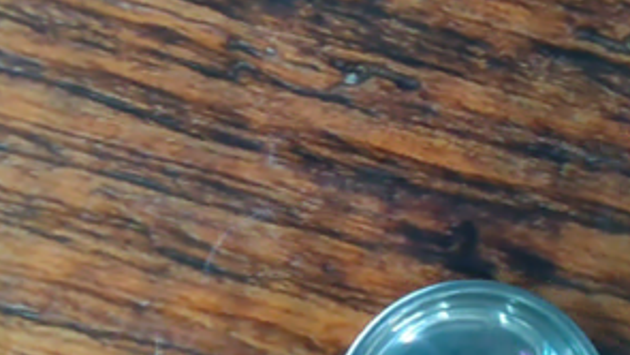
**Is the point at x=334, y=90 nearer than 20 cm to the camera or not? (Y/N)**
N

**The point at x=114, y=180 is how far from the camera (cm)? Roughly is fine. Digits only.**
27

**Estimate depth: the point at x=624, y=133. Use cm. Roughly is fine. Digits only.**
27

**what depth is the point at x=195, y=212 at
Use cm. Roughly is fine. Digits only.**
27

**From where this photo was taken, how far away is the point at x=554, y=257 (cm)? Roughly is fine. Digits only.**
27

